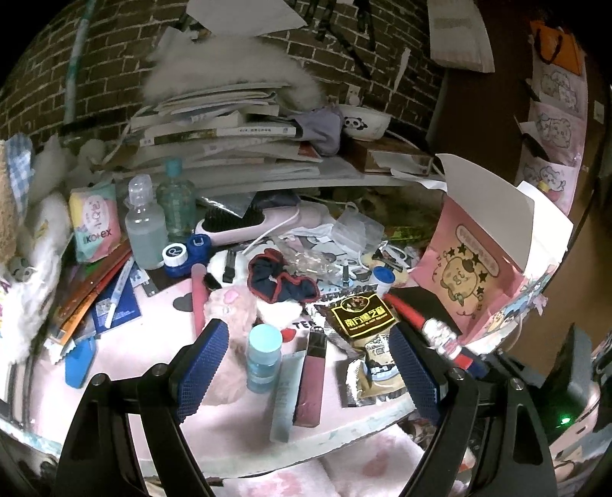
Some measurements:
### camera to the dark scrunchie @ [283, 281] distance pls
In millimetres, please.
212

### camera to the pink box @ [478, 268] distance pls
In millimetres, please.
230

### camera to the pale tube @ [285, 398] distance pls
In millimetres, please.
157

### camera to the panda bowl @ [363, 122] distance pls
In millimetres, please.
357

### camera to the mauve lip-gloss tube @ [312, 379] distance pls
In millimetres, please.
170

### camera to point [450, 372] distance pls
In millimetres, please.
68

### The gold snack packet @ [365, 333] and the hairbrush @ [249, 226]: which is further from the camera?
hairbrush

